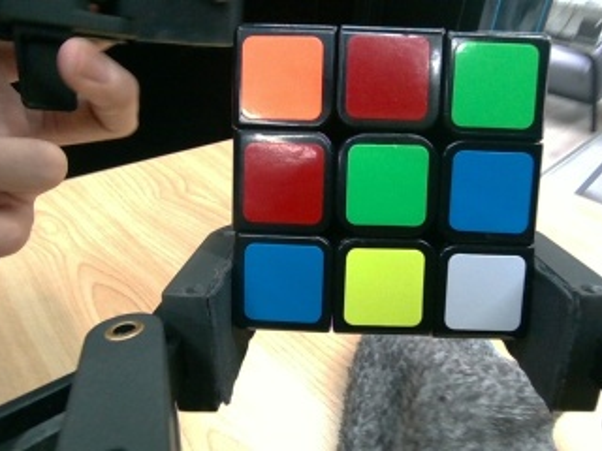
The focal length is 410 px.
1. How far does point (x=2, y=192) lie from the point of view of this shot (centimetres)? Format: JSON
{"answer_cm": 15.9}
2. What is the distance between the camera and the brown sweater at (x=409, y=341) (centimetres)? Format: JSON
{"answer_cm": null}
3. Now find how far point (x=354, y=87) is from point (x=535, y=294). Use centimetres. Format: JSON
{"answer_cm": 5.3}
